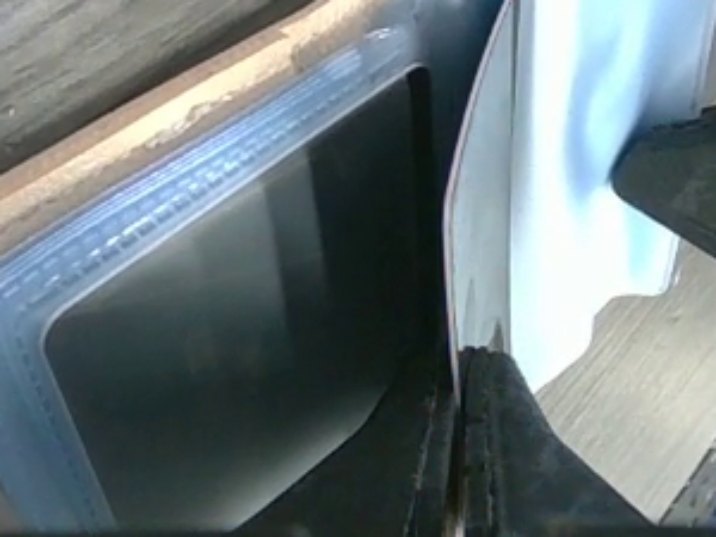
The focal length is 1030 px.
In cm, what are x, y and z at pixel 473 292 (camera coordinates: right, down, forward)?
(1.9, 0.4, 16.2)

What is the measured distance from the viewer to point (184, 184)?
0.107 m

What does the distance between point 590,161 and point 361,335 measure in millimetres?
61

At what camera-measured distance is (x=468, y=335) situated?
158 mm

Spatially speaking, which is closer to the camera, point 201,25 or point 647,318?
point 201,25

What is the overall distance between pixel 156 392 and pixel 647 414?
0.665ft

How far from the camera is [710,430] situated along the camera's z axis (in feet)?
1.173

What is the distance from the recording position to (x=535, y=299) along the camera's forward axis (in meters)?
0.188

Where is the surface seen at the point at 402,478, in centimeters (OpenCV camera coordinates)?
(0.4, 1.9, 9.4)

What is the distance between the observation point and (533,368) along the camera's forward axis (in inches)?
7.78

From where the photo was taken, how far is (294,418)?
13.9 centimetres

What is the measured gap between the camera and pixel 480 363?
0.428 ft

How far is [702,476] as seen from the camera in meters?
0.377

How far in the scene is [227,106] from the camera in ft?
0.354

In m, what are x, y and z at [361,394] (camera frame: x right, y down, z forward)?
(0.001, 0.018, 0.149)

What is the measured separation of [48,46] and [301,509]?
46 mm

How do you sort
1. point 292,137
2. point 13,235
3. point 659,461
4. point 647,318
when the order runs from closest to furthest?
point 13,235 → point 292,137 → point 647,318 → point 659,461

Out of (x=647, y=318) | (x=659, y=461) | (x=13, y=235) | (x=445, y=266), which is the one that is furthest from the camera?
(x=659, y=461)

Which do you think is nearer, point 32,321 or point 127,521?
point 32,321

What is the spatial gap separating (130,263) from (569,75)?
8.5 centimetres

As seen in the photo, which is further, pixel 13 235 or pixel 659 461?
pixel 659 461

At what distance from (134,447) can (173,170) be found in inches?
1.27

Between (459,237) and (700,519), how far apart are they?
0.996 ft
